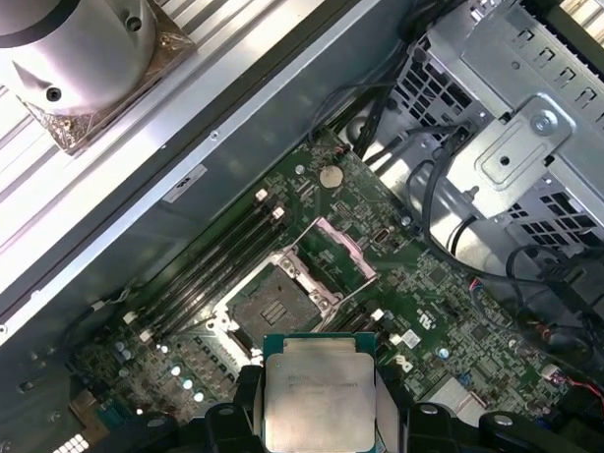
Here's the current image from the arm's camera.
**Question:** What depth does the camera see the spot at pixel (276,57) at?
**Answer:** 192mm

**Question:** Please report the distance between the lens and the spot at pixel (218,192).
**Answer:** 288mm

**Question:** Depth reading at the spot at pixel (286,129)?
**Answer:** 285mm

